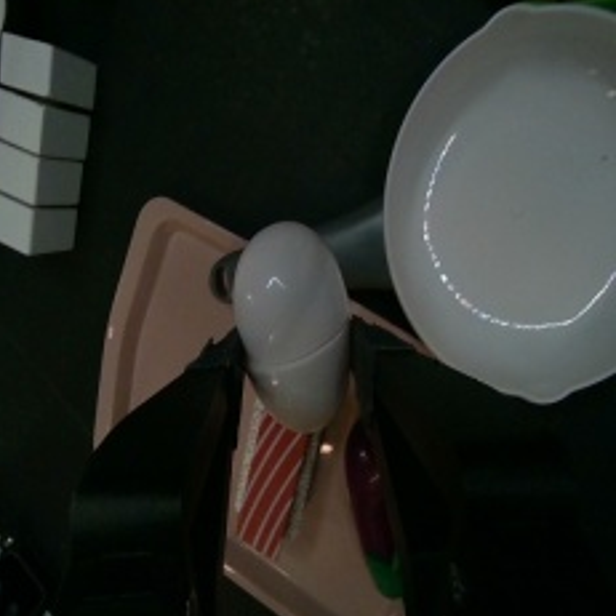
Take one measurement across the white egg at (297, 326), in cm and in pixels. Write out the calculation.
True size ≈ 3.4 cm
Edge pixels: (242, 340), (351, 313)
Size in the image = √((351 - 242)² + (340 - 313)²) = 112 px
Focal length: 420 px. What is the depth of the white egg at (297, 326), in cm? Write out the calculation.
Depth = focal length · true size / size in the image = 420 · 3.4 / 112 = 12.8 cm
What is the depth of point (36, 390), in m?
0.284
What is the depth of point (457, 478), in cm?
7.4
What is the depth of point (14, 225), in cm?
22.7
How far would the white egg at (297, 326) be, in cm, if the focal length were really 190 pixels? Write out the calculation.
Depth = focal length · true size / size in the image = 190 · 3.4 / 112 = 5.8 cm
